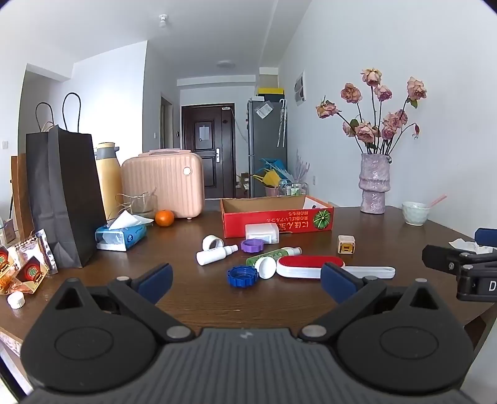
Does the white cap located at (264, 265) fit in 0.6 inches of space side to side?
No
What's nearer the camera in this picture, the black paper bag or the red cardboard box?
The black paper bag
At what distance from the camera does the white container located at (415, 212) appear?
Approx. 25.2 inches
